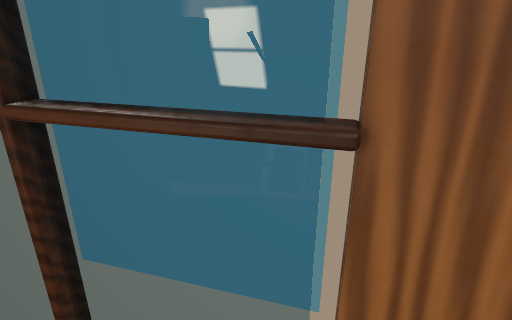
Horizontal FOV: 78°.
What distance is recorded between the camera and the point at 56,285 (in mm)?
721

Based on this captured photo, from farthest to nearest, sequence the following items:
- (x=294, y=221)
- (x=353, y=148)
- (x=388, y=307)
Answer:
(x=294, y=221) > (x=388, y=307) > (x=353, y=148)

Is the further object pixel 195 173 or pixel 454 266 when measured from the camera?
pixel 195 173

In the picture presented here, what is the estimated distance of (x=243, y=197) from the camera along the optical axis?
1.126 metres

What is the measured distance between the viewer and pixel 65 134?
126.4cm

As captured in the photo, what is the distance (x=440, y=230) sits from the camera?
460 millimetres

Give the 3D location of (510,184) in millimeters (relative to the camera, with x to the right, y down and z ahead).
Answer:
(332, 32, 414)

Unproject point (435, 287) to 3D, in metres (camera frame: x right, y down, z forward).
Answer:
(0.278, 0.198, 0.492)

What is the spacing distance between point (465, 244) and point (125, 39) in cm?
107.7

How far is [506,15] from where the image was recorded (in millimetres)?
357

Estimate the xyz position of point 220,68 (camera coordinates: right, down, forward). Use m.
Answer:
(-0.111, -0.286, 0.991)

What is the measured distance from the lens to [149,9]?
99.2 cm

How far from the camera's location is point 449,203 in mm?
444

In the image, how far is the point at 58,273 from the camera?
722 mm

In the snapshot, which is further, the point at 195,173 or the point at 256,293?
the point at 256,293

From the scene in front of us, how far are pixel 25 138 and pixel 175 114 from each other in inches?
13.46

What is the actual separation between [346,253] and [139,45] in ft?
3.003

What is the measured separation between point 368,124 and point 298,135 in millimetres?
99

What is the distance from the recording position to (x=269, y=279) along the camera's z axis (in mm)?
1217

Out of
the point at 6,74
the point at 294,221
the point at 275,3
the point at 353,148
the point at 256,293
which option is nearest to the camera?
the point at 353,148

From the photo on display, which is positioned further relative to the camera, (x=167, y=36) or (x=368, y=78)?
(x=167, y=36)

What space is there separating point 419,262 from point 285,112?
0.601 metres

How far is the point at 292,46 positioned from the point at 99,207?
1.030 m
